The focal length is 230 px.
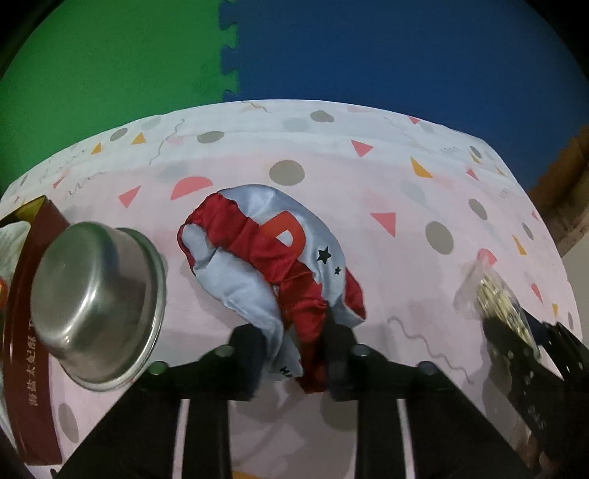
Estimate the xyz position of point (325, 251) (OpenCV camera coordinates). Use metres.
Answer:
(0.017, 0.000, 0.117)

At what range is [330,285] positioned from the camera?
0.368ft

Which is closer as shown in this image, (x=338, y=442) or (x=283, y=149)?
(x=338, y=442)

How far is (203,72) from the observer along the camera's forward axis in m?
0.229

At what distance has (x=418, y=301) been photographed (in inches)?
5.43

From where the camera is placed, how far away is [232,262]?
0.108 meters

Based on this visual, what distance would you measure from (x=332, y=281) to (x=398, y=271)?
0.216ft

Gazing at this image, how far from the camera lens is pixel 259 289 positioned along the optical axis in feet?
0.343

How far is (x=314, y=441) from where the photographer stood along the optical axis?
0.090 metres

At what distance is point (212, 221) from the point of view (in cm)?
10.6

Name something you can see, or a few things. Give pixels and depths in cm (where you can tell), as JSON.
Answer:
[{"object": "crumpled pale-blue satin cloth", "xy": [258, 265], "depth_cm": 10.8}, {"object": "upturned steel bowl", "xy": [96, 310]}, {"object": "patterned tabletop", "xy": [368, 177], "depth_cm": 20.0}]

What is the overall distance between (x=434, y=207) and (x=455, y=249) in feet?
0.160

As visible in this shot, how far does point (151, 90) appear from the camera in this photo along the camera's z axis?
0.223 metres

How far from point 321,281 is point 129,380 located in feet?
0.429

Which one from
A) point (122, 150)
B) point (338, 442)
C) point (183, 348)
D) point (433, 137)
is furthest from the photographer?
point (433, 137)

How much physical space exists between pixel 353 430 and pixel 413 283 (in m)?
0.106

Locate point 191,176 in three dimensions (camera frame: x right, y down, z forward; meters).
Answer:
(-0.091, -0.066, 0.181)

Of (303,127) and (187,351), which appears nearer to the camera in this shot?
(187,351)
